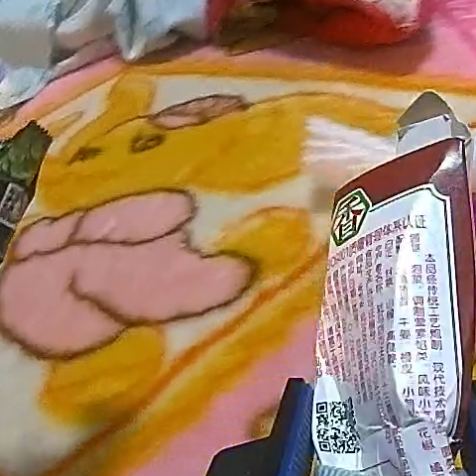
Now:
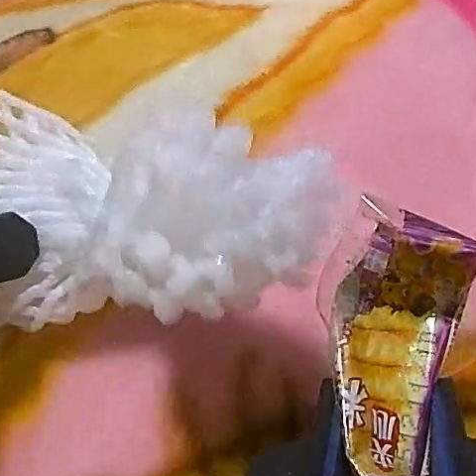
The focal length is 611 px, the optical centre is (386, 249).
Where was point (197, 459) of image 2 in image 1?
hidden
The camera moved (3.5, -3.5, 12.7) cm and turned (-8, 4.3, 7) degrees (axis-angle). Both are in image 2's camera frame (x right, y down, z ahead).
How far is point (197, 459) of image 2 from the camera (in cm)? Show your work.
Same point in image 1: hidden, so can't triangulate
Depth ≈ 14.4 cm
